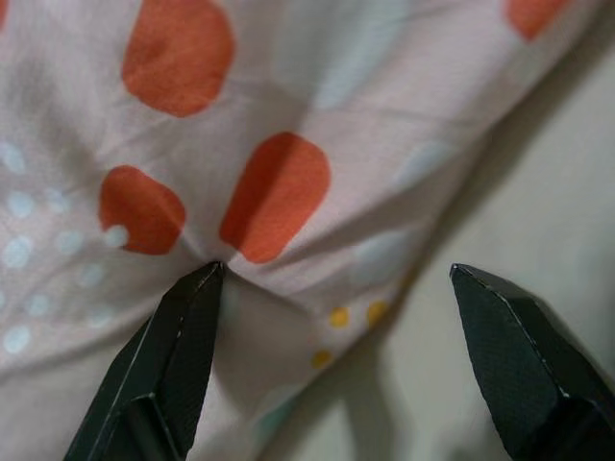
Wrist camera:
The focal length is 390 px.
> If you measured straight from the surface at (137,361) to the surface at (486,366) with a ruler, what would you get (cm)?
My estimate is 7.8 cm.
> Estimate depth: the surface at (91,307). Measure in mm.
About 95 mm from the camera.
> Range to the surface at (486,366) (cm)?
It's 9.3 cm away.
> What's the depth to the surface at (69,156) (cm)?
Around 8.1 cm.
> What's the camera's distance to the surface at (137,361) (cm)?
Roughly 7.3 cm.
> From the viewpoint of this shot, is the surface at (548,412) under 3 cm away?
nope
